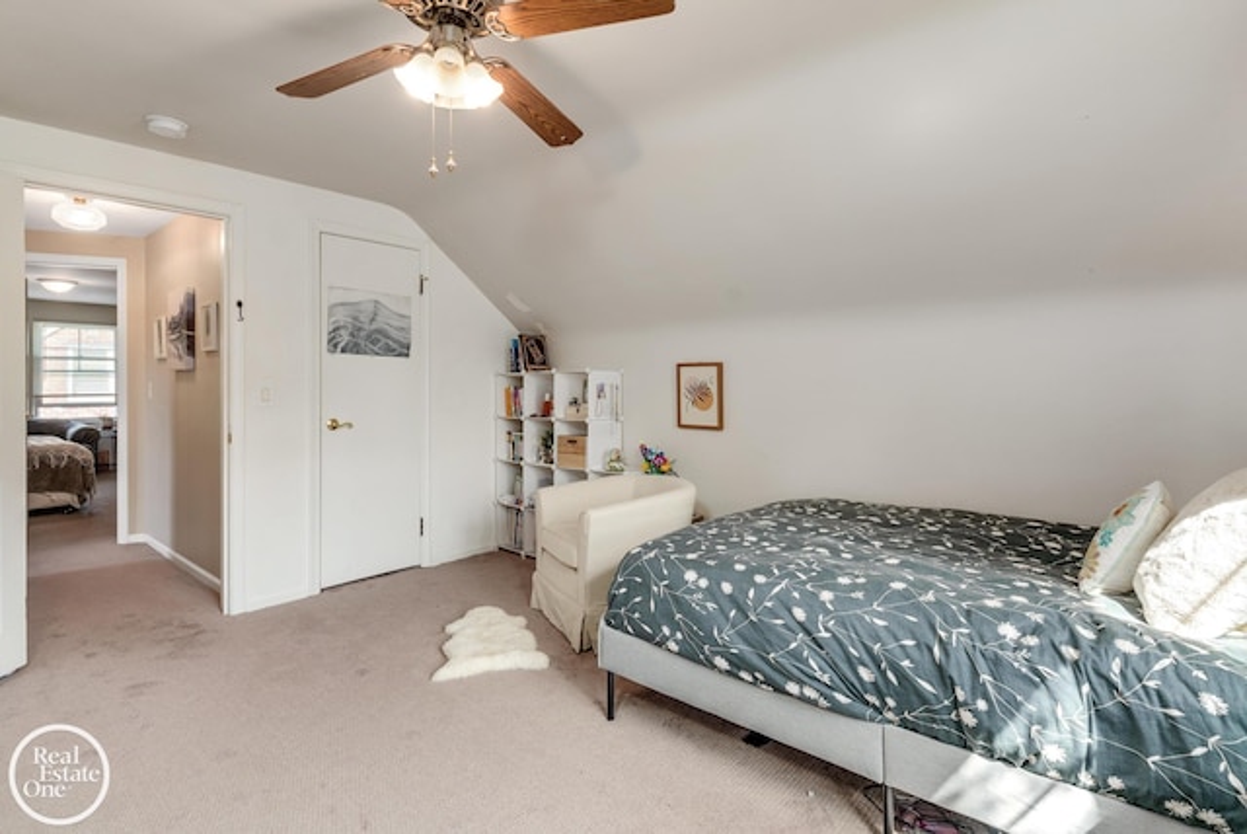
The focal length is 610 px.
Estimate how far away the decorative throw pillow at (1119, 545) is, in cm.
167.0
